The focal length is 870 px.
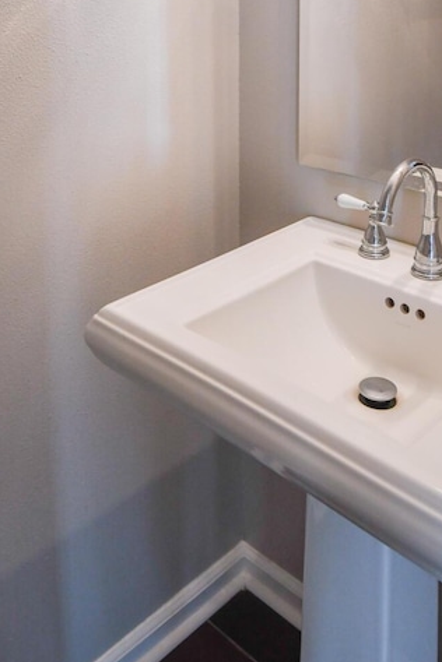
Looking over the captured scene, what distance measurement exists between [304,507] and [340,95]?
0.83 m

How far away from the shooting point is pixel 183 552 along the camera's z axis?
183 cm

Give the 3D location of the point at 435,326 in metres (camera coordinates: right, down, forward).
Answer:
(0.31, -0.01, 1.26)

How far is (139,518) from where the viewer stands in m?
1.69

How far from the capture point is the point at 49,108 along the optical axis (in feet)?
4.26

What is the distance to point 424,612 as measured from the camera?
137cm

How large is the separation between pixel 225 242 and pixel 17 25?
2.08ft

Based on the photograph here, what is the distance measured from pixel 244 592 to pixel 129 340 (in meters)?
1.00

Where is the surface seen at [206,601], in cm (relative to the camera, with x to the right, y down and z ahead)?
(-3, 57, 189)

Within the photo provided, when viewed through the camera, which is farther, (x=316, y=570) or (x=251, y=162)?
(x=251, y=162)

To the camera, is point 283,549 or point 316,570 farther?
point 283,549

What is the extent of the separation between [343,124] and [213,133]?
0.25 metres

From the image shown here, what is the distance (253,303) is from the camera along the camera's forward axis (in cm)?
131

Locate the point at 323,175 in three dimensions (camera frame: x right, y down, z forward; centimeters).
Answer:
(18, -28, 153)

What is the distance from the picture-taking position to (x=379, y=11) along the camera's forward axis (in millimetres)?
1392

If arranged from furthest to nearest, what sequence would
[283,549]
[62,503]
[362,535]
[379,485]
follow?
[283,549] > [62,503] > [362,535] > [379,485]

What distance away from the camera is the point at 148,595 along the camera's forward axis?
1766 mm

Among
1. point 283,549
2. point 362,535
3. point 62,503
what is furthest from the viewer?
point 283,549

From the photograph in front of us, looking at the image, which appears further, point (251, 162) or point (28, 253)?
point (251, 162)

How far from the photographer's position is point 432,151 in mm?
1359

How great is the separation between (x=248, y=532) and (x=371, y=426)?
106 cm

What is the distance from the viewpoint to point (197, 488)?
1818mm

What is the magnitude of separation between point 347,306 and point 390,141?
29 cm
